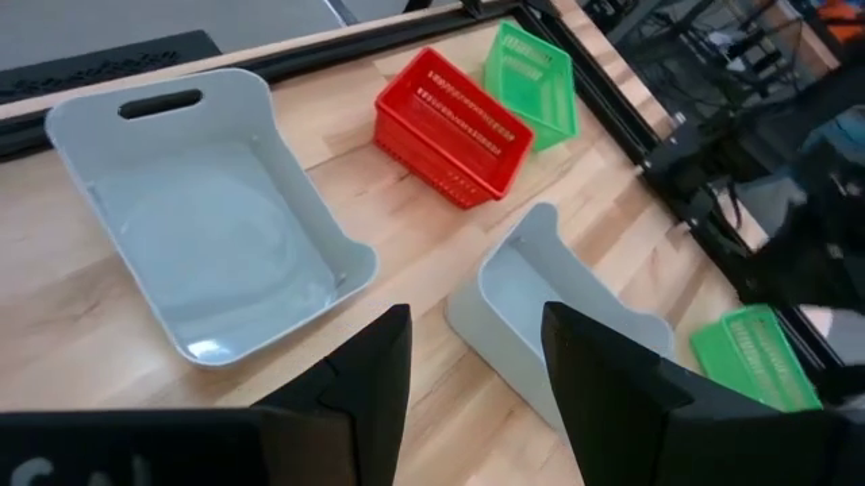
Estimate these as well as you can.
[request] does the grey basket located at (245, 261) fall within 20 centimeters of gripper tips
A) No
B) Yes
[reply] A
[request] Quick one: fingertip distance to the red basket located at (449, 132)?
A) 22.6 centimeters
B) 78.6 centimeters
C) 42.2 centimeters
[reply] C
